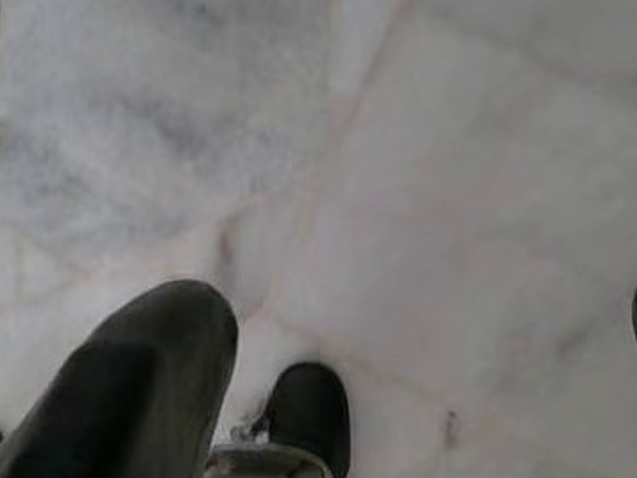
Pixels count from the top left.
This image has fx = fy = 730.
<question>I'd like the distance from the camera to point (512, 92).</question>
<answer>64.1 cm</answer>
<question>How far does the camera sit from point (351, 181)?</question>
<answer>64.4 cm</answer>
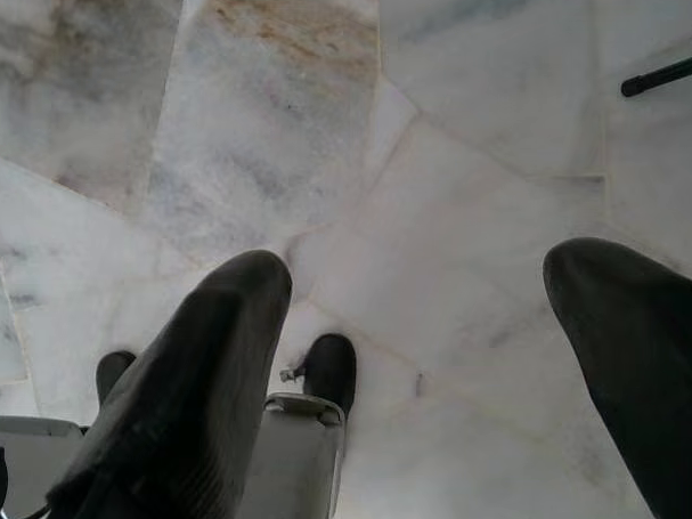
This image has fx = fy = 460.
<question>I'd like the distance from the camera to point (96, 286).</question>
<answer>66.3 cm</answer>
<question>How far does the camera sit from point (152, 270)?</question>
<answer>66.1 cm</answer>
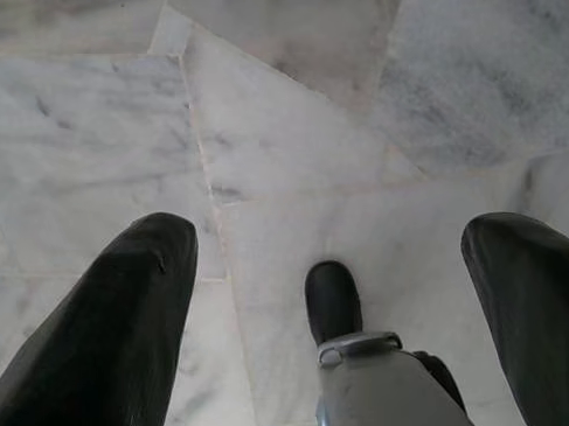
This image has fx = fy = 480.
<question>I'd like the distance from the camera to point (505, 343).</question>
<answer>9.6 cm</answer>
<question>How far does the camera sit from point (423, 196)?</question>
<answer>63.3 cm</answer>
